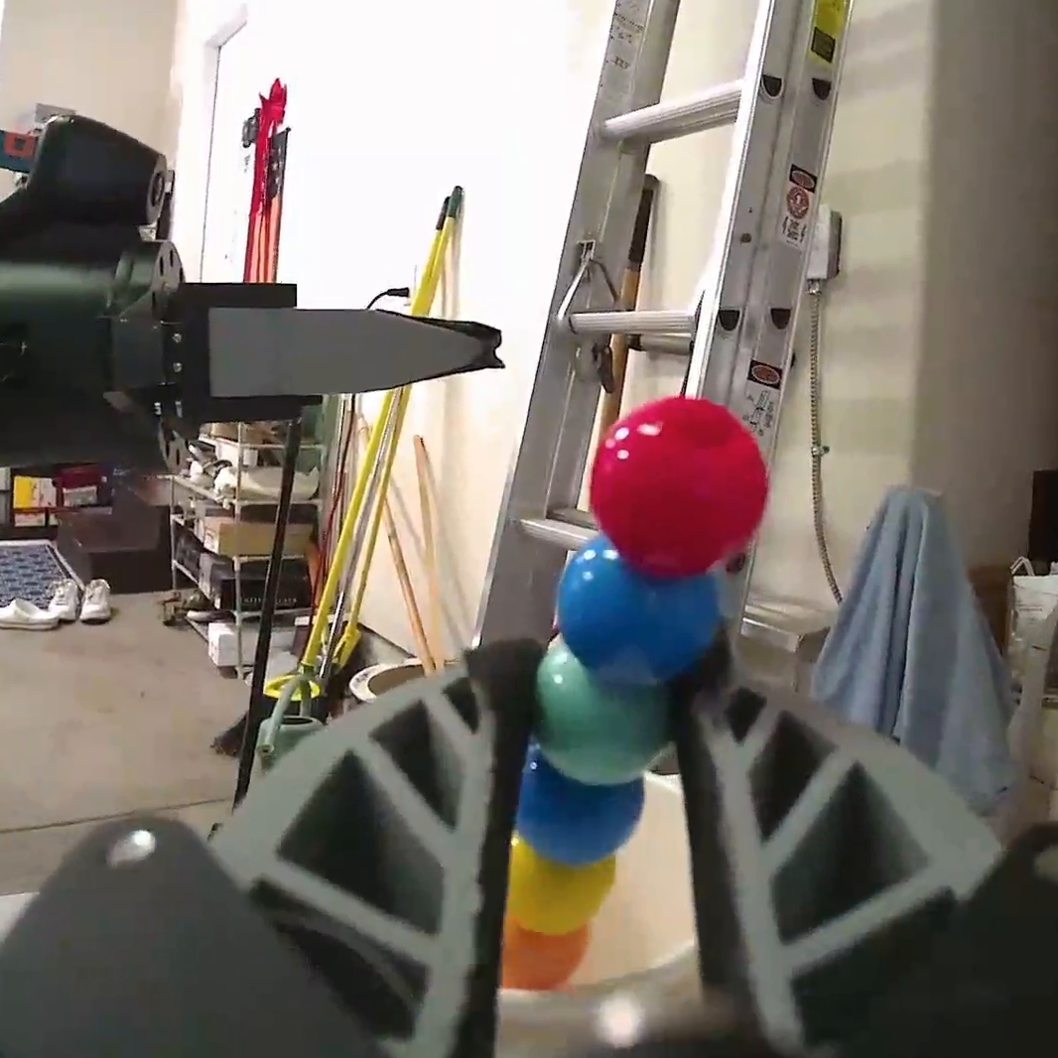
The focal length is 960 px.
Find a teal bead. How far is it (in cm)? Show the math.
Position in the image: (600, 734)
Edges: (567, 777), (612, 683)
Apparent size = sqrt((612 - 567)^2 + (777 - 683)^2) = 104 px
Real size ≈ 1.2 cm
Depth = focal length * real size / apparent size = 960 * 1.2 / 104 = 11.1 cm
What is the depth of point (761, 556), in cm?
157.1
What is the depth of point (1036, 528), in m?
1.566
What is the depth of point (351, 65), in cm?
302.8
